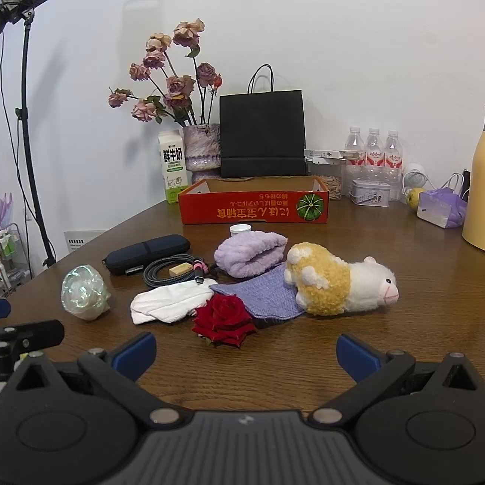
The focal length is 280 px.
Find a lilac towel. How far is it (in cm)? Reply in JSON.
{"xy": [245, 254], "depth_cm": 35.4}
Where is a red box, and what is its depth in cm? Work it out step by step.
Position in the image: (270, 199)
Opposite edges: (178, 200), (328, 199)
Apparent span = sqrt((328 - 178)^2 + (200 - 199)^2) = 150 px
True span: about 32.2 cm
Distance from the camera = focal length * true span / apparent span = 280 * 32.2 / 150 = 60.1 cm
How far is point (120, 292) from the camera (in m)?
0.36
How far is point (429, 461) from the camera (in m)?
0.04
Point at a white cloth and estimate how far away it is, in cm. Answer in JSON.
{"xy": [168, 303], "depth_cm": 30.9}
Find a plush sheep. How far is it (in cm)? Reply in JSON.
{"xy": [332, 285], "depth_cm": 26.0}
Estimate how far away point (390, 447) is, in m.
0.04
